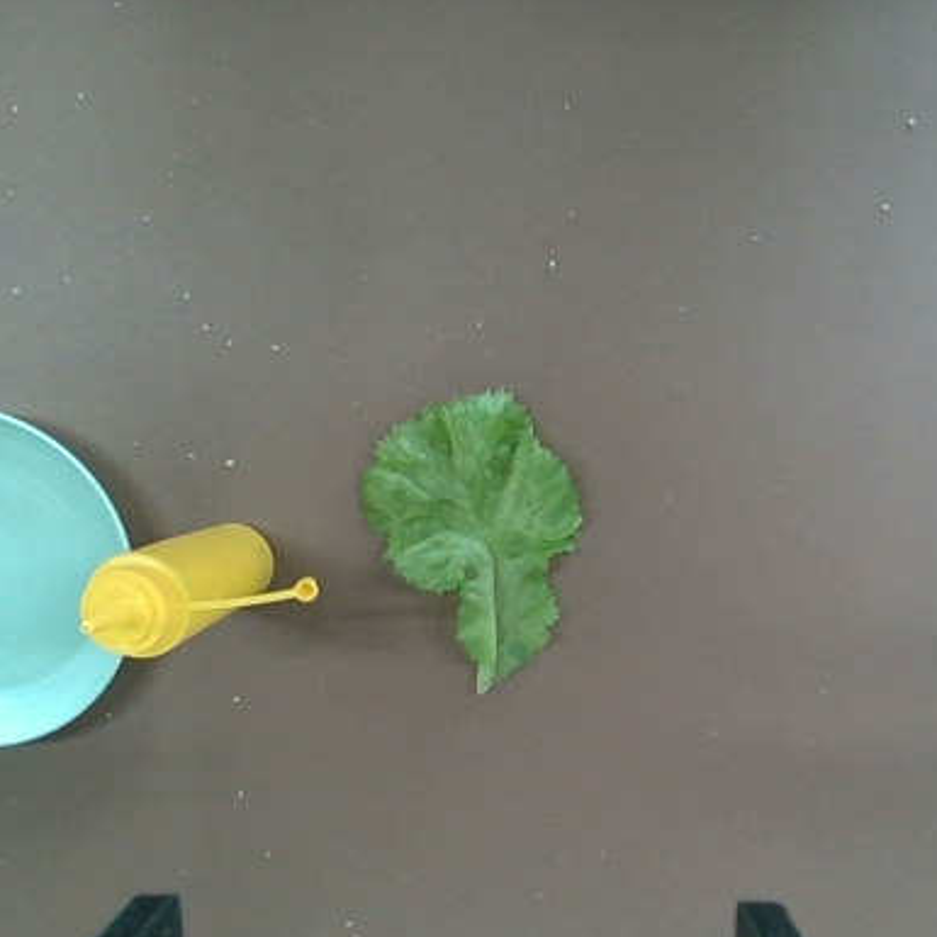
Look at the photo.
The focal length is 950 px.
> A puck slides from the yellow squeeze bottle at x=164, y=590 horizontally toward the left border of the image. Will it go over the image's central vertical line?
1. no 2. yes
1
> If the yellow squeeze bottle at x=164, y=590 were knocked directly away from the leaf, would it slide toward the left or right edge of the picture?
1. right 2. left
2
